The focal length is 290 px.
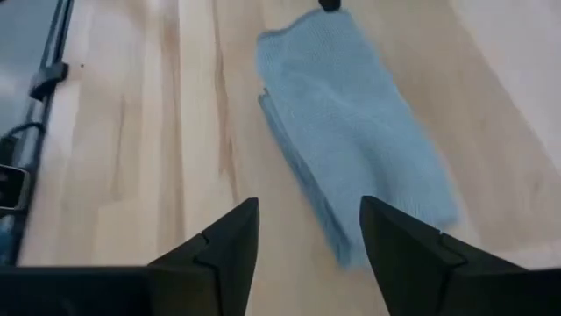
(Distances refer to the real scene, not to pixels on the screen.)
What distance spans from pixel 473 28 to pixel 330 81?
0.103 m

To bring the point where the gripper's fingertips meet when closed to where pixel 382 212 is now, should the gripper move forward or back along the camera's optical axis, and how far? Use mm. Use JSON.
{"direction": "back", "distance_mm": 21}

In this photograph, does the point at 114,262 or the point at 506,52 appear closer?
the point at 506,52

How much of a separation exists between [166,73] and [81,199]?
147 mm

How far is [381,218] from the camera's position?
0.282ft

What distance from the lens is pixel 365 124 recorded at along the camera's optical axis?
189 mm

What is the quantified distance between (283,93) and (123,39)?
24.5 cm

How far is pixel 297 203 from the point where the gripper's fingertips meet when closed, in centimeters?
8.5

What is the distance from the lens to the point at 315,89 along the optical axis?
0.212 m

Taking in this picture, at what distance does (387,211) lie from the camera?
0.293ft

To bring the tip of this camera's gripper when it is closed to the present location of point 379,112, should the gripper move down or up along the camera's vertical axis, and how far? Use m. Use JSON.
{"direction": "up", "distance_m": 0.050}

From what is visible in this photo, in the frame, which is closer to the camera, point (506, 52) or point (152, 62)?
point (506, 52)

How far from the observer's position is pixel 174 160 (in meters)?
0.245

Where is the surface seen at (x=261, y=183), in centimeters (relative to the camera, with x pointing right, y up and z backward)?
(-1.3, -1.8, -20.8)

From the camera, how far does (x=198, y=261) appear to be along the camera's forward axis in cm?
6.0

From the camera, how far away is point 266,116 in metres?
0.227

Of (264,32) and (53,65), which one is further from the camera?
(53,65)

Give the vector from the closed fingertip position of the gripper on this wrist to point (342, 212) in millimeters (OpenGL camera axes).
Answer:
(28, -15, -67)

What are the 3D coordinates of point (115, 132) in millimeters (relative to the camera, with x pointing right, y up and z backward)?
(-166, 27, -284)

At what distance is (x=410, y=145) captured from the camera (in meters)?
0.176

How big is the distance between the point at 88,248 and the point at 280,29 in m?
0.256

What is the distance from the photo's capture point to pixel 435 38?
202 mm

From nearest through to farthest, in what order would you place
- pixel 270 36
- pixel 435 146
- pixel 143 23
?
pixel 435 146
pixel 270 36
pixel 143 23

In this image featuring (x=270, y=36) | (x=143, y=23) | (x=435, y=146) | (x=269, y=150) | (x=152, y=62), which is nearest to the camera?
(x=435, y=146)

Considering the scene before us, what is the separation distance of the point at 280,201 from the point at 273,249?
33 mm

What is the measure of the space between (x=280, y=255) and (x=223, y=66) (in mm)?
178

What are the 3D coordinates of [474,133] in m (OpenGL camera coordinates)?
(0.118, 0.016, -0.171)
